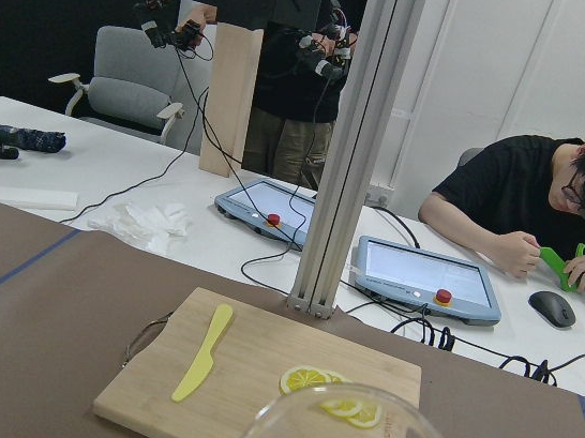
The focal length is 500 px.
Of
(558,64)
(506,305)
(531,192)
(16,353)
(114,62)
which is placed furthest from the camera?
(114,62)

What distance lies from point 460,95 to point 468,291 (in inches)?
62.81

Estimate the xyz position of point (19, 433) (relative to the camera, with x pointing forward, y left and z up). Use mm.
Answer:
(475, 262, -206)

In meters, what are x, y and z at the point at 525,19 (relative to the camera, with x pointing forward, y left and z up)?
(2.188, -1.031, 0.882)

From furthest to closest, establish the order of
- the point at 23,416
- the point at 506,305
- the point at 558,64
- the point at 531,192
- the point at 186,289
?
the point at 558,64
the point at 531,192
the point at 506,305
the point at 186,289
the point at 23,416

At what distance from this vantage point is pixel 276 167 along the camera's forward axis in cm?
173.8

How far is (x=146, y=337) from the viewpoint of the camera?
2.030 ft

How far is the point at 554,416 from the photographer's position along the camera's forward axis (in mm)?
647

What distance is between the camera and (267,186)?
1.309 meters

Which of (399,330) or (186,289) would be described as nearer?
(186,289)

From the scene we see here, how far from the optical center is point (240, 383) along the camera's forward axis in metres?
0.564

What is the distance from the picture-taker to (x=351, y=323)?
72.3 centimetres

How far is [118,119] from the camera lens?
2.530 m

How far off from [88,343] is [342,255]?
0.338 m

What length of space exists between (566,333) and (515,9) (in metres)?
1.692

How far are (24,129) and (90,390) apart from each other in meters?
0.946

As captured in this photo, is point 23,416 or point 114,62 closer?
point 23,416

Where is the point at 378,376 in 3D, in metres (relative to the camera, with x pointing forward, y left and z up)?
(0.620, -0.108, -0.198)

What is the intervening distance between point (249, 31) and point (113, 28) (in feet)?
4.823

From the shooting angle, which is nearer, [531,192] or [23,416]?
[23,416]

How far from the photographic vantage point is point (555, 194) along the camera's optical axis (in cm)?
126.9

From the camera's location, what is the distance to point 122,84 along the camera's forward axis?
8.020 feet

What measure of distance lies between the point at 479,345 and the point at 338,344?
39.4cm
